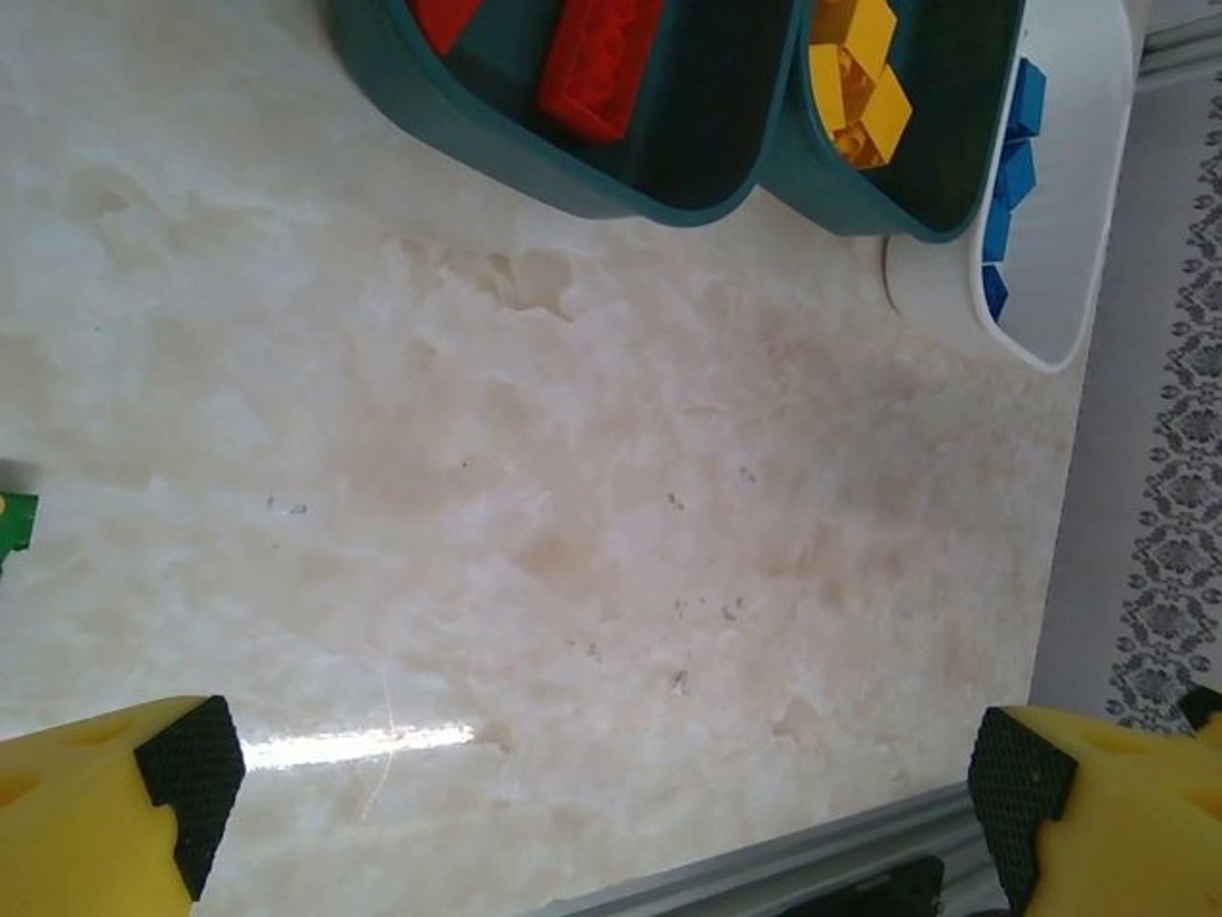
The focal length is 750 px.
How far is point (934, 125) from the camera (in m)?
0.41
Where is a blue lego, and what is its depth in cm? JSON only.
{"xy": [1024, 125], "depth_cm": 47.3}
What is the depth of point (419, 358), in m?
0.28
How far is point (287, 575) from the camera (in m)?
0.26
